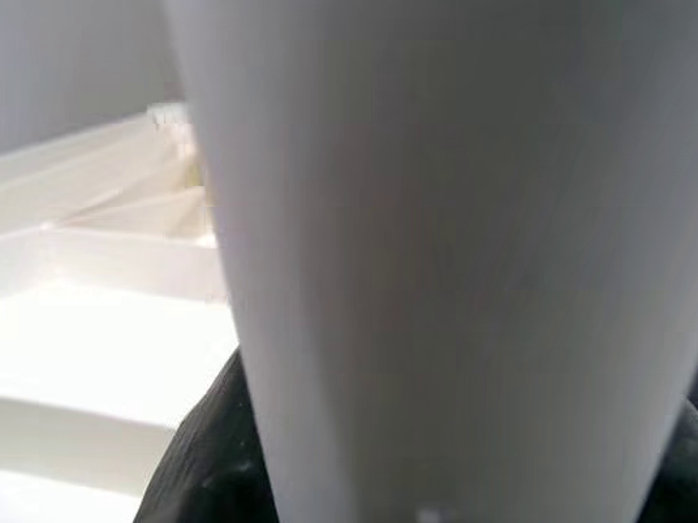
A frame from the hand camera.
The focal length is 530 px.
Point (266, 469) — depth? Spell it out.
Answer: Six centimetres
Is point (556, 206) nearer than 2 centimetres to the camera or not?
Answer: No
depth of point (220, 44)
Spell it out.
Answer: Five centimetres
